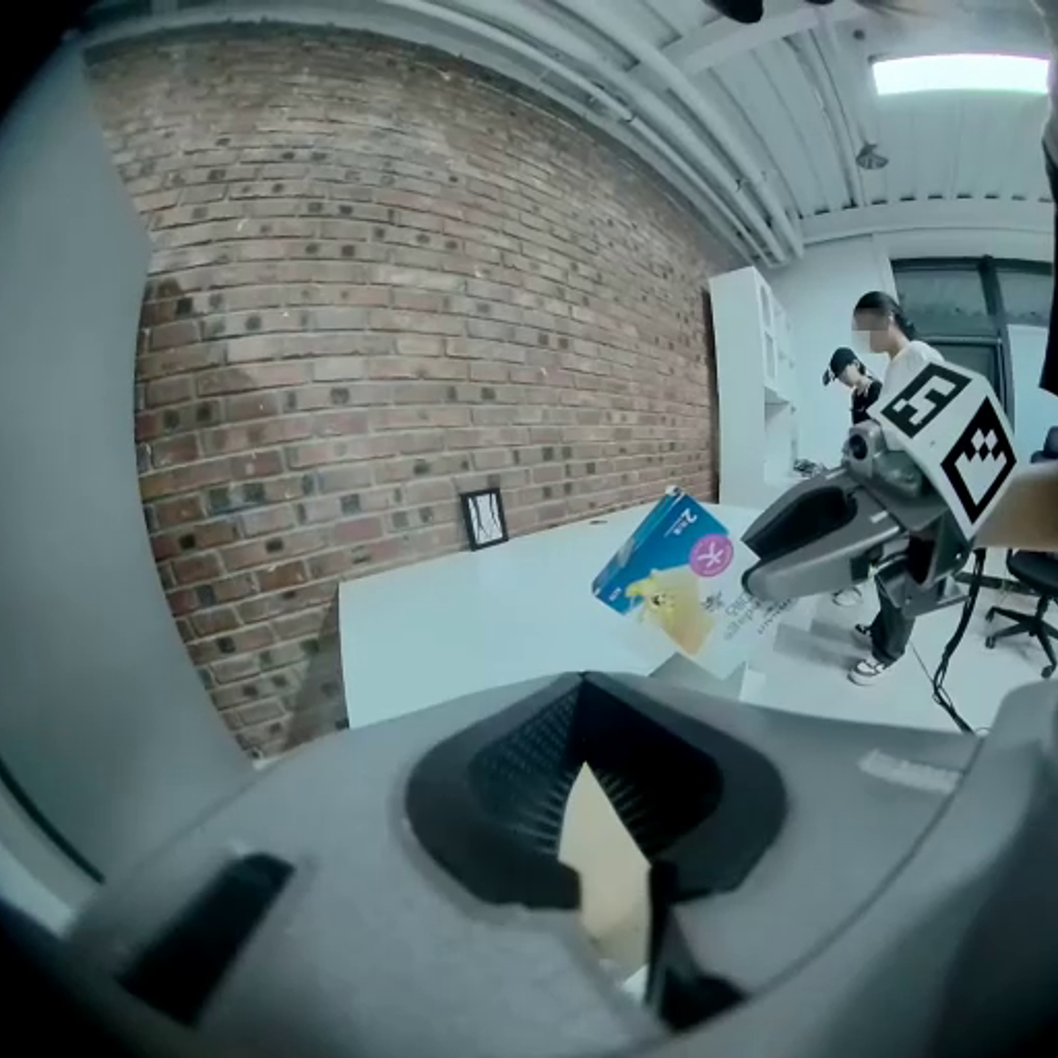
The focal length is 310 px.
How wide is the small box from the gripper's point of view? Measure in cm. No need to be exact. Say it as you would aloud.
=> nine centimetres
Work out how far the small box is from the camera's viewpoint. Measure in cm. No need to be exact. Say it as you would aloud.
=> nineteen centimetres
